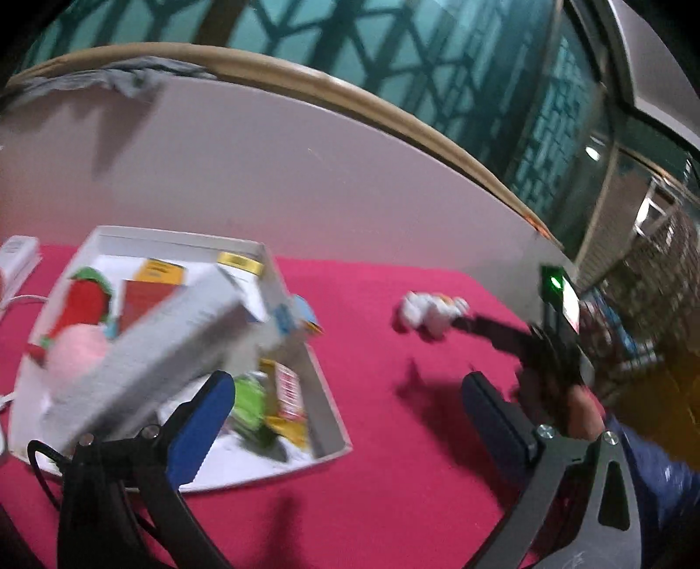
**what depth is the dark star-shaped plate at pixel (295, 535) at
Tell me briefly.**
This image doesn't seem to have a dark star-shaped plate in it.

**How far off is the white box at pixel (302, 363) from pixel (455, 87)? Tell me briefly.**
89.2 centimetres or so.

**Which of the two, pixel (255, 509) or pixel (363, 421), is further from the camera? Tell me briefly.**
Pixel (363, 421), it's more distant.

